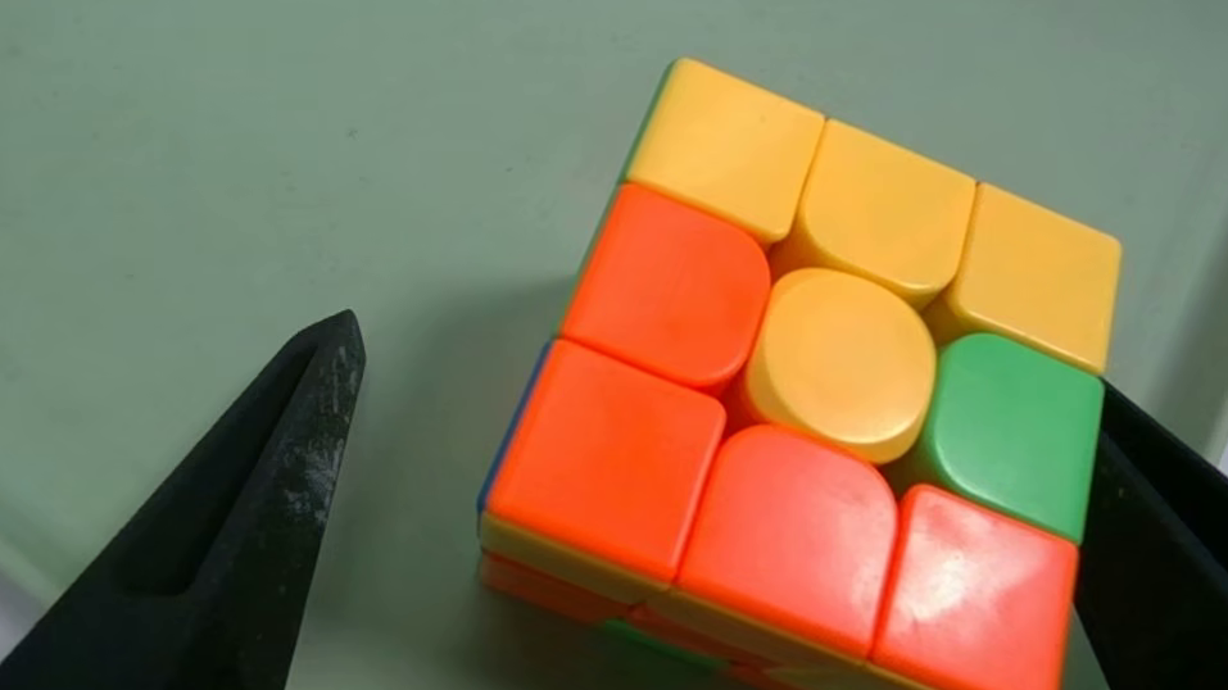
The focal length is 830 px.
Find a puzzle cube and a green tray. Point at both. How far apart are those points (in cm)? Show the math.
Puzzle cube: at (785, 493), depth: about 7.6 cm
Green tray: at (180, 127), depth: about 14.0 cm
Offset across the image: about 10.3 cm
Depth offset = 14.0 - 7.6 = 6.4 cm
Total distance = sqrt(offset across the image^2 + depth offset^2) = sqrt(10.3^2 + 6.4^2) = 12.1 cm
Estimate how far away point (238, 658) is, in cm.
7.8
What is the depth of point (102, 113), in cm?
13.8
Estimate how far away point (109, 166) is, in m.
0.135
